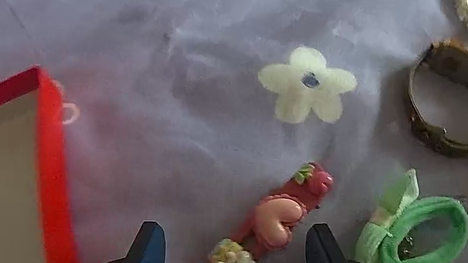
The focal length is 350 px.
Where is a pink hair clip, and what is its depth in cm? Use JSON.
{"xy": [268, 226], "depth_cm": 12.7}
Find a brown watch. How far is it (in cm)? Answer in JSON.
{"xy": [462, 64], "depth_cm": 15.2}
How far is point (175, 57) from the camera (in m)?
0.176
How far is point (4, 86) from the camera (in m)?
0.157
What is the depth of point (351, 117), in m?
0.152
